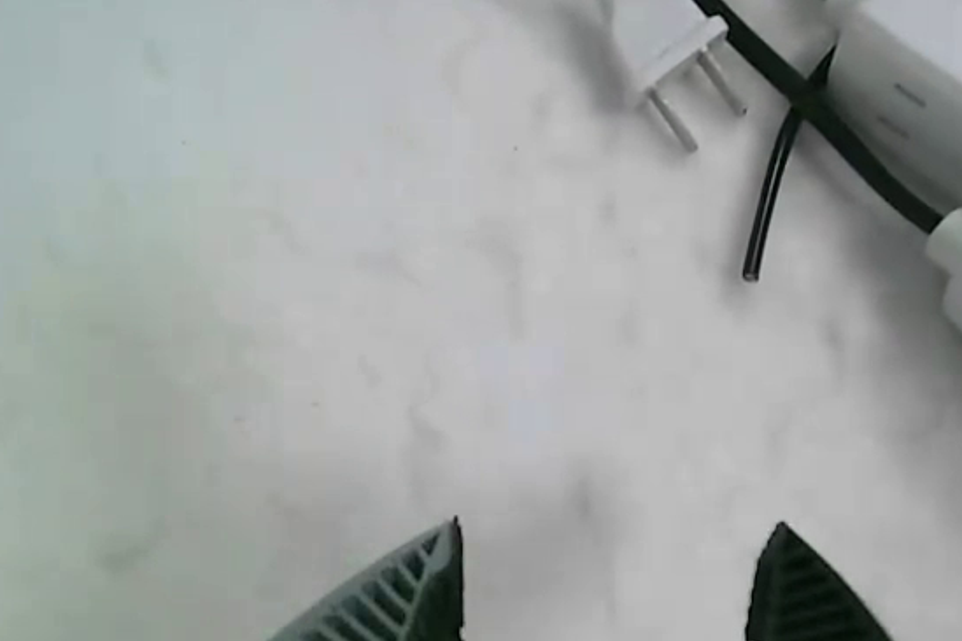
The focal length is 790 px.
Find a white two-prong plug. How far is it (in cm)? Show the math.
Pixel: (661, 34)
Edge pixels: (624, 72), (723, 38)
Span in pixels = √((723 − 624)² + (72 − 38)²) = 105 px
True span ≈ 2.0 cm
Depth = focal length × true span / span in pixels = 790 × 2.0 / 105 = 15.0 cm
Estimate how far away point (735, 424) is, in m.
0.151
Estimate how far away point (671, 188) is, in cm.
15.8
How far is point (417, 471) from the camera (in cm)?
16.0
